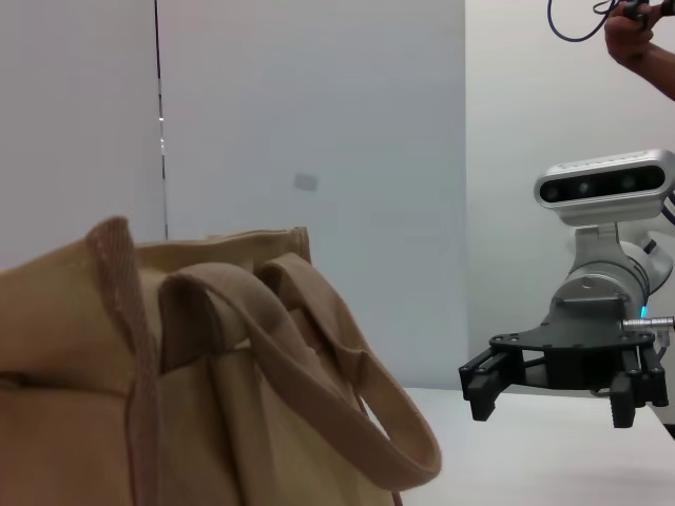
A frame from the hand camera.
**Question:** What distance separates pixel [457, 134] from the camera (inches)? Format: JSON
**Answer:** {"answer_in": 31.4}

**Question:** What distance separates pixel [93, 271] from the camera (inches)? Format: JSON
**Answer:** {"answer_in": 7.1}

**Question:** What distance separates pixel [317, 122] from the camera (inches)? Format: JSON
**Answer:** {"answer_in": 32.5}

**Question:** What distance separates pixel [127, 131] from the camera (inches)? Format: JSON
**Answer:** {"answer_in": 32.5}

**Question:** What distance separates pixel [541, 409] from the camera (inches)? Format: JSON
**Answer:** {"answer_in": 28.8}

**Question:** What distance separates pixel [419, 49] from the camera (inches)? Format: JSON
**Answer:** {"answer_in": 31.6}

